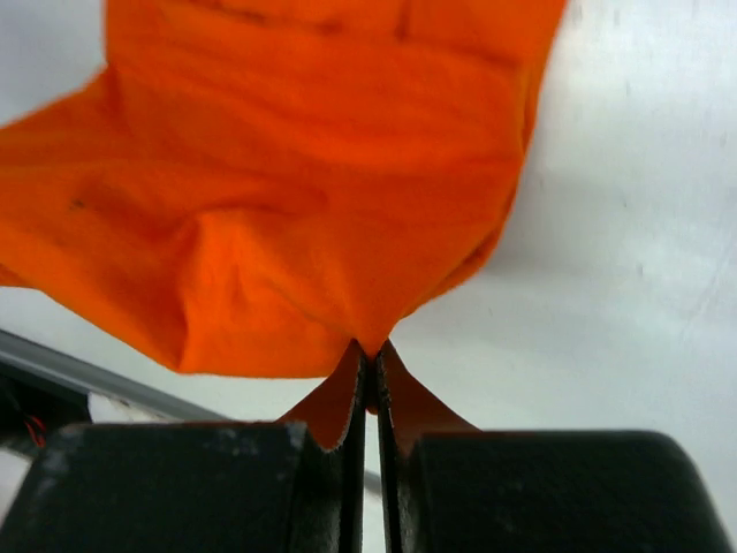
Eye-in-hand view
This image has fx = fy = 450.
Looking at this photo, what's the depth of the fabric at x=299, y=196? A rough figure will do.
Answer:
21 cm.
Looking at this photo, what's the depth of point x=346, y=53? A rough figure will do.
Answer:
20 cm.
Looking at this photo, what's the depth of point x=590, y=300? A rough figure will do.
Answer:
21 cm.
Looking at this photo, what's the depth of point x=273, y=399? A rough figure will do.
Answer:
30 cm.
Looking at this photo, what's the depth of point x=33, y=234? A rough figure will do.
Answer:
18 cm.
